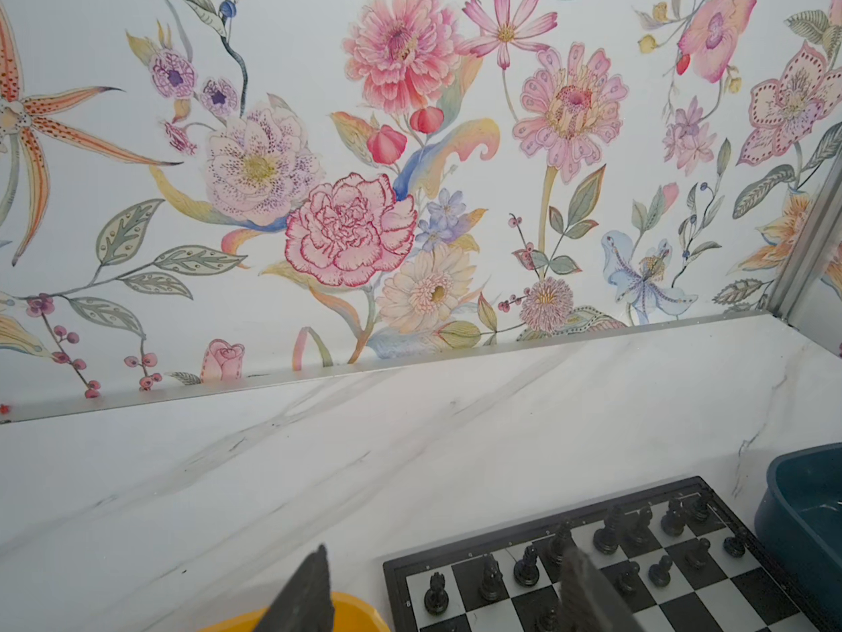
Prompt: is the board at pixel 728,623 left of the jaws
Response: Nope

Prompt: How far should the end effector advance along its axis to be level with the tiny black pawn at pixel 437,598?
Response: 14.7 cm

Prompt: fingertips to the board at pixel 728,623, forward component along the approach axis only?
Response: 14.2 cm

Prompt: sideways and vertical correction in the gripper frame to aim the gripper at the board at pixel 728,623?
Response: 21.2 cm to the right / 25.2 cm down

